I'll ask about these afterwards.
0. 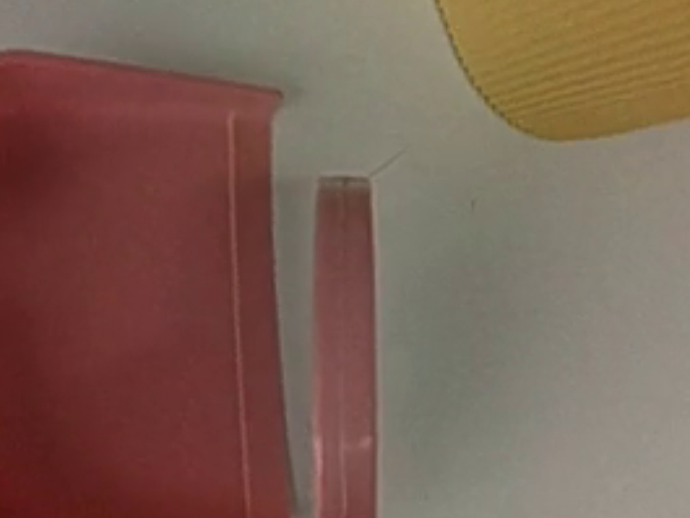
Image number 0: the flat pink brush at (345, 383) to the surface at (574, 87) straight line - 8 inches
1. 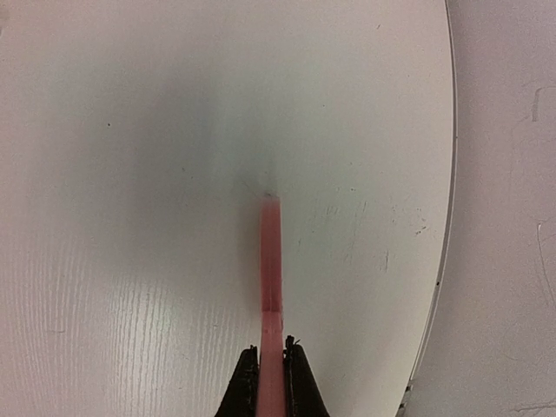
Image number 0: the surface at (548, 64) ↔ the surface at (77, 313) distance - 7 inches
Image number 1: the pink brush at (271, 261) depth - 9 inches
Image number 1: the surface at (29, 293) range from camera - 7 inches
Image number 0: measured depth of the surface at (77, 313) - 10 inches
